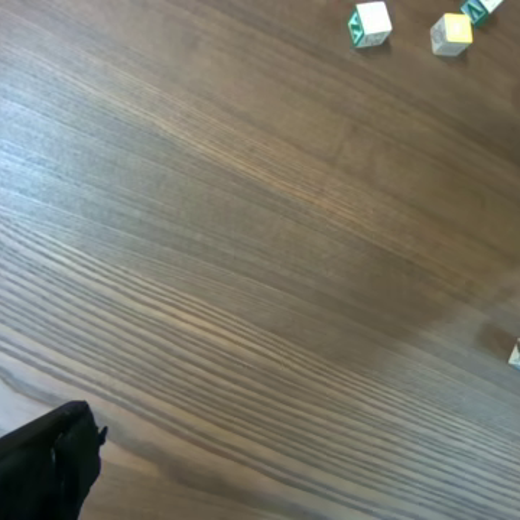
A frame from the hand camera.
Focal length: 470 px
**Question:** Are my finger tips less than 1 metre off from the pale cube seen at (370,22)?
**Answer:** yes

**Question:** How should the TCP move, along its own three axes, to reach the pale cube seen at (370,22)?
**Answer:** right 4.2 cm, up 8.1 cm, forward 44.0 cm

